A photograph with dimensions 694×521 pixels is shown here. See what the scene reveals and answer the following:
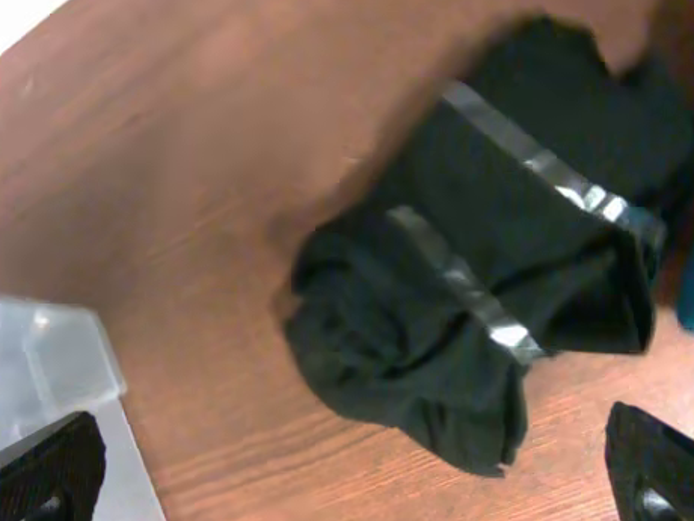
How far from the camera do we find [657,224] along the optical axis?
24.3cm

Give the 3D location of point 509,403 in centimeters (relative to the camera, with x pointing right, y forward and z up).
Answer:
(8.1, 24.8, -7.2)

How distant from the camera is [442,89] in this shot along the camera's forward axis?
12.19 inches

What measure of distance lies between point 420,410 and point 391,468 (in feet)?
0.182

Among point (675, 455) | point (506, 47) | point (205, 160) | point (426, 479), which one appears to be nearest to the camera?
point (675, 455)

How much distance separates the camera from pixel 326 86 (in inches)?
13.08

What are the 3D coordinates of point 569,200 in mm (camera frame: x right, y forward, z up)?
(109, 243, 30)

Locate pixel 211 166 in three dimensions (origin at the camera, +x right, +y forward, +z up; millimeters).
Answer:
(-98, 352, 68)

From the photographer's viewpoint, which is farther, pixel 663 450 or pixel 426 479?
pixel 426 479

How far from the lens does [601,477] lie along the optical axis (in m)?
0.265

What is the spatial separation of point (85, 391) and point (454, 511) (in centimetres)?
26.3

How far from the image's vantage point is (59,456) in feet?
0.261

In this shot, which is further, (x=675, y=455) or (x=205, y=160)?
(x=205, y=160)

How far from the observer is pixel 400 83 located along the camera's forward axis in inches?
12.52

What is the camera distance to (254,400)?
0.325m

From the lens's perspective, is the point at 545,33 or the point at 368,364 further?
the point at 545,33

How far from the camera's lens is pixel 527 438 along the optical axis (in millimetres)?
277

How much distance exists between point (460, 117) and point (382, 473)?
21.2 centimetres

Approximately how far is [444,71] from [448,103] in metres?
0.057

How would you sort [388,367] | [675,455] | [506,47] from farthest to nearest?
[506,47]
[388,367]
[675,455]

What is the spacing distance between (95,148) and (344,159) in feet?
0.686

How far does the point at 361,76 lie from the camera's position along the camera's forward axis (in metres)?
0.326

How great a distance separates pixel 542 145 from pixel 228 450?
269mm
